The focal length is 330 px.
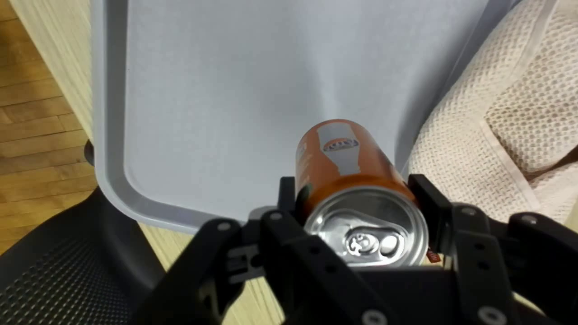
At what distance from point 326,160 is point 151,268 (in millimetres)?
773

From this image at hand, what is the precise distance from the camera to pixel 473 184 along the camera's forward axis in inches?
11.20

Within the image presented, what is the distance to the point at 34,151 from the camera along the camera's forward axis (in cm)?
116.0

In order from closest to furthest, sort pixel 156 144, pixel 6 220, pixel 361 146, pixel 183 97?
pixel 361 146 → pixel 183 97 → pixel 156 144 → pixel 6 220

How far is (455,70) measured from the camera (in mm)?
275

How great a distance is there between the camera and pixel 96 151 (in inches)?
11.94

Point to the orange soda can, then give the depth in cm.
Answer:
(356, 187), 13.2 cm

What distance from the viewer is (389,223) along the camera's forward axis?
0.135 metres

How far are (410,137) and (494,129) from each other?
0.069 metres

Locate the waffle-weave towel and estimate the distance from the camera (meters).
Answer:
[501,117], 0.278 meters

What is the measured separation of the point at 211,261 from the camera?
0.098 m

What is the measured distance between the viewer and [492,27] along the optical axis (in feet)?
0.827

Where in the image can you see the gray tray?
(226, 104)

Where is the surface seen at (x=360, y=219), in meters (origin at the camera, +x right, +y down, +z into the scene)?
(0.028, 0.025, 0.135)

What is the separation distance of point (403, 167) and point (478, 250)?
0.237m

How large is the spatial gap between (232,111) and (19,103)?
1153 mm

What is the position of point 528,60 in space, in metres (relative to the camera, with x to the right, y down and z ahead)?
(0.162, -0.067, 0.225)

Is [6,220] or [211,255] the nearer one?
[211,255]

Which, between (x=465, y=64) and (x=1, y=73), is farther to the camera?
(x=1, y=73)

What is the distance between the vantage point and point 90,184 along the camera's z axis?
48.17 inches
